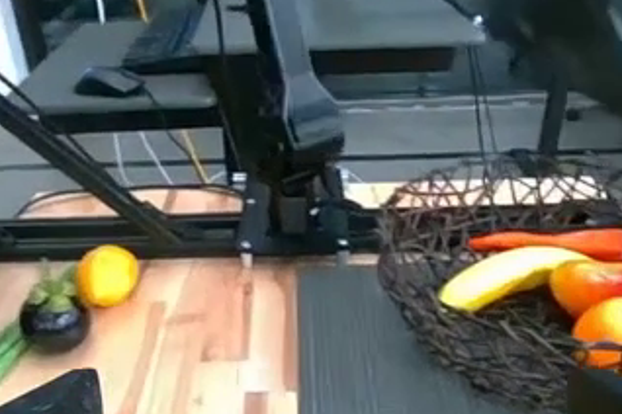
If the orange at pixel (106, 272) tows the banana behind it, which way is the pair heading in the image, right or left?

left

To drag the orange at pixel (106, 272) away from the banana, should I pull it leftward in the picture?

yes

